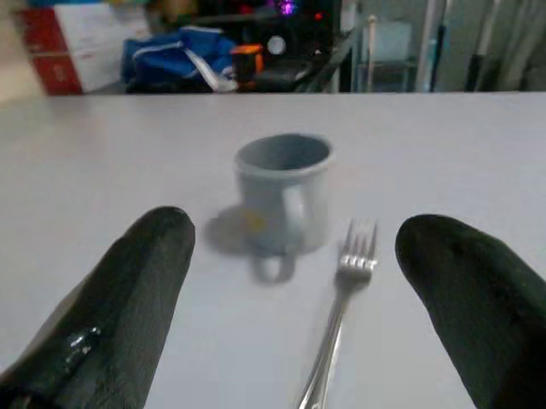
point [239, 257] depth (centimeters): 28.7
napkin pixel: no napkin in view
